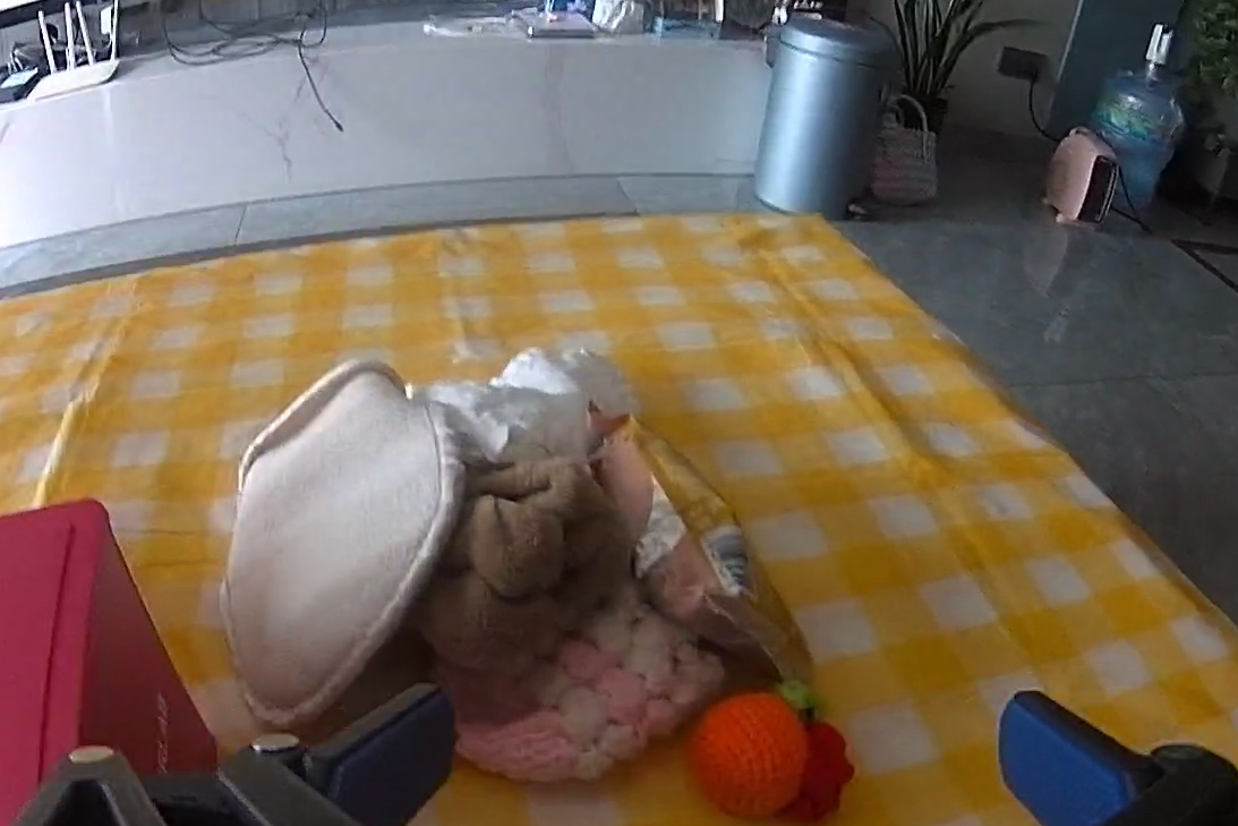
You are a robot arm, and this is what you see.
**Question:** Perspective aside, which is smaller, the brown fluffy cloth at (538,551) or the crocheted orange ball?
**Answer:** The crocheted orange ball

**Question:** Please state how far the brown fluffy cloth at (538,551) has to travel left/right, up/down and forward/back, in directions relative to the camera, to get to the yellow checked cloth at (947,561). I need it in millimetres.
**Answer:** Right: 158 mm, down: 14 mm, forward: 141 mm

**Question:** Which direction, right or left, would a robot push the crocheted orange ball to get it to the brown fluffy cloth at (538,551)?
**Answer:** Left

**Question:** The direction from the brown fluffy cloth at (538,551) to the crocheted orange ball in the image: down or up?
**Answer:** Down

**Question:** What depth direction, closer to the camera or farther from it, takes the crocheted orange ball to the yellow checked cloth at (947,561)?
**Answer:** Farther

